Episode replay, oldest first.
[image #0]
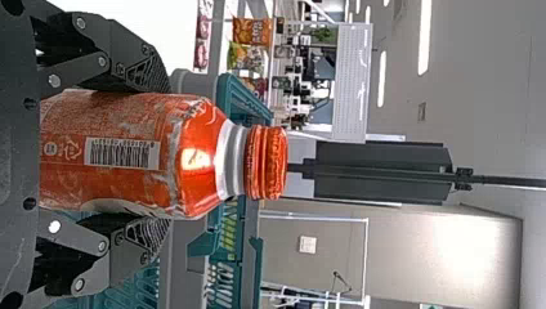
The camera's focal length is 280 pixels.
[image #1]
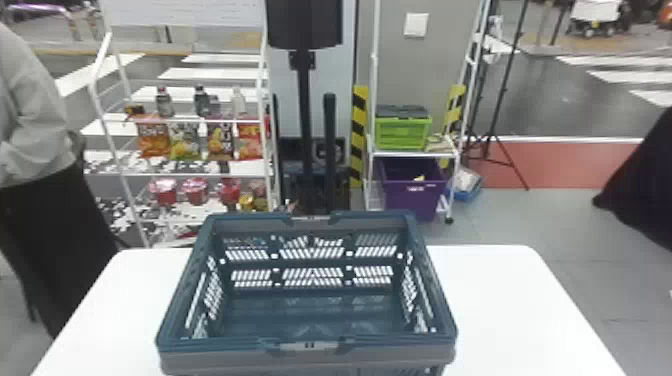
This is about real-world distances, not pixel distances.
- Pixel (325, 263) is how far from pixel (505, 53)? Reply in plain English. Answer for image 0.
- Around 2.49 m, point to point.
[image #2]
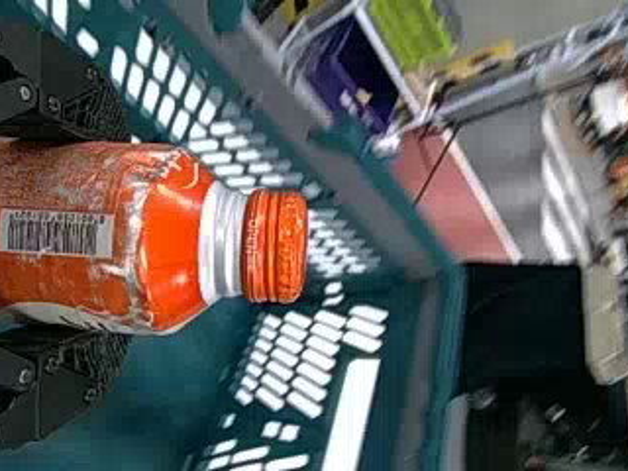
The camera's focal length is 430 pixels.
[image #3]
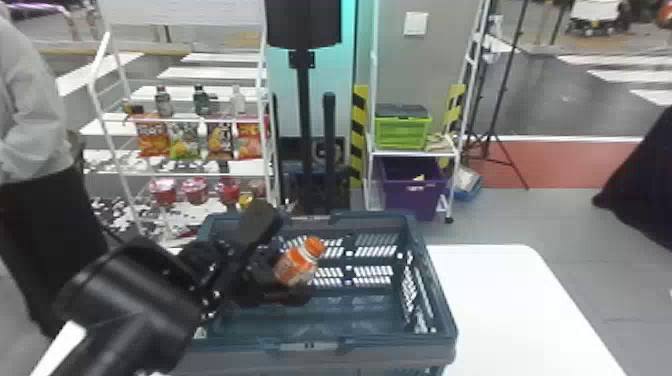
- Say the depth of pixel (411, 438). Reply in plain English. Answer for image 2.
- Its depth is about 0.29 m.
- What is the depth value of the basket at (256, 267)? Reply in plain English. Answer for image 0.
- I'd say 0.57 m.
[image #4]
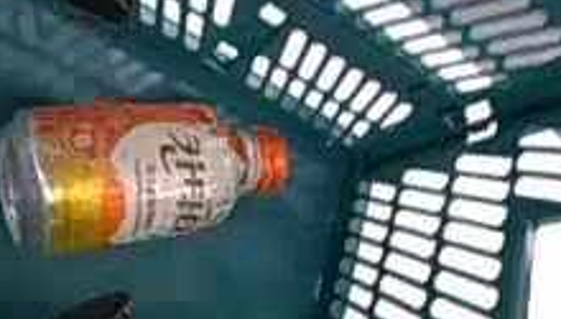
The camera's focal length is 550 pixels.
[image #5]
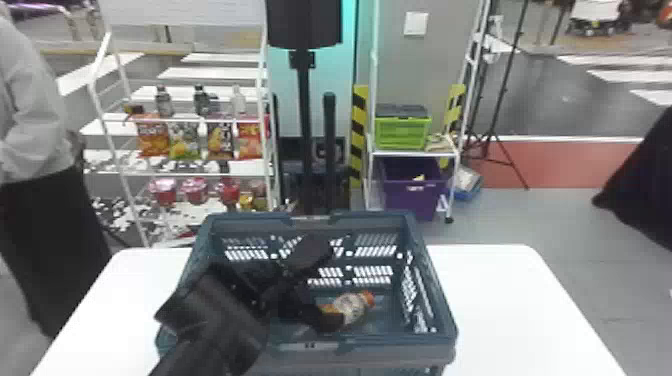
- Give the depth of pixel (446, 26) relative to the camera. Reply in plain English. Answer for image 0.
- It's 3.66 m away.
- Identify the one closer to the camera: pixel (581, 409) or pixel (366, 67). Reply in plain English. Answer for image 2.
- The closer one is pixel (366, 67).
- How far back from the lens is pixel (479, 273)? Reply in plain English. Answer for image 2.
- Approximately 2.37 m.
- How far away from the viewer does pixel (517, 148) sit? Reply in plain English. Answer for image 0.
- It's about 2.22 m away.
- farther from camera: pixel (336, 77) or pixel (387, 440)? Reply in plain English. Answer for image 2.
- Pixel (336, 77), by depth.
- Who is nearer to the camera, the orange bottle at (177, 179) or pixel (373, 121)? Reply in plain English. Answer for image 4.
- The orange bottle at (177, 179).
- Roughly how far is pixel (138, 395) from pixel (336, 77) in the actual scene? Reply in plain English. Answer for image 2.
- approx 1.39 m
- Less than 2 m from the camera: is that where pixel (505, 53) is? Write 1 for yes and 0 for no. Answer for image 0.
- 0
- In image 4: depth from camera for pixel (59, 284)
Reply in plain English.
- It's about 0.28 m away.
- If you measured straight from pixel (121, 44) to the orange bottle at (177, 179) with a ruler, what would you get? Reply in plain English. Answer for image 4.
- 0.11 m or so.
